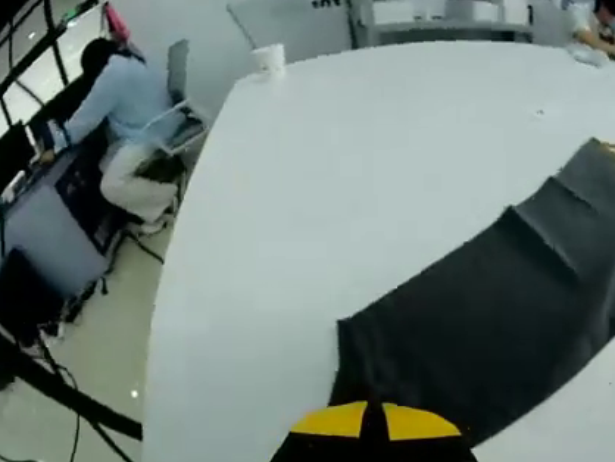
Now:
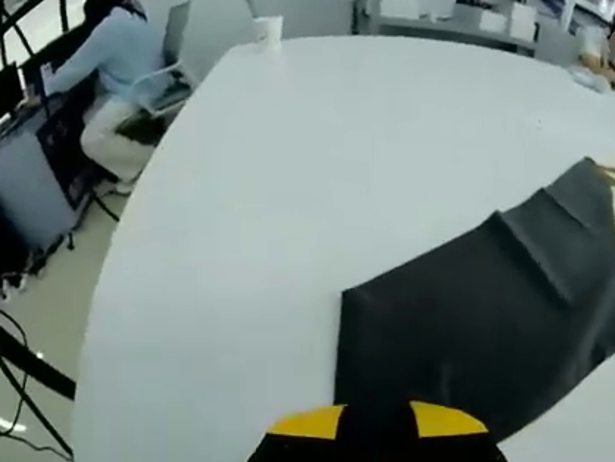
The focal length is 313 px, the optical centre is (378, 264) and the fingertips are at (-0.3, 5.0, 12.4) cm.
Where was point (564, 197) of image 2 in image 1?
[572, 182]
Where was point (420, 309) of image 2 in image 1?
[447, 306]
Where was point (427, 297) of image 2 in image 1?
[451, 296]
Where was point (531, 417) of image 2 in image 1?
[550, 392]
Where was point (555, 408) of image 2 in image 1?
[572, 382]
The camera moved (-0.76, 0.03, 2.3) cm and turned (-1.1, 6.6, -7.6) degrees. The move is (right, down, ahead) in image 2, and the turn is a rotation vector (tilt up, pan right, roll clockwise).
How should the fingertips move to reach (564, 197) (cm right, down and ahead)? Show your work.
In image 1: (572, 182)
Lens distortion: too large to triangulate
Estimated depth ~ 25.2 cm
Right of the camera ~ 17.4 cm
Down from the camera ~ -6.3 cm
Offset = (right, down, depth) - fingertips = (17.4, -6.3, 25.2) - (-0.3, 5.0, 12.4) = (17.7, -11.3, 12.8) cm
Is that point where the fingertips would close? no
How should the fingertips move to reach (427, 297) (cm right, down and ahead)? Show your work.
In image 1: (451, 296)
Lens distortion: small
Corrected for the turn = (451, 296) rotated by (1.1, -6.6, 7.6) degrees = (409, 296)
Parallax in x = 409 - 427 = -18 px
Pixels from centre = 409 - 378 = 31 px
Depth = (focal length * move right - pixels from centre * move ahead) / parallax = (313 * (-0.76) - 31 * 2.3) / (-18) = (-237.88 - 71.3) / (-18) = -309.18 / (-18) = 17.2 cm
Right of the camera = (x - centre x) * depth / focal length = (427 - 378) * 17.2 / 313 = 2.7 cm
Down from the camera = (y - centre y) * depth / focal length = (297 - 264) * 17.2 / 313 = 1.8 cm
Offset = (right, down, depth) - fingertips = (2.7, 1.8, 17.2) - (-0.3, 5.0, 12.4) = (3.0, -3.2, 4.8) cm
Is that point where the fingertips would close? no
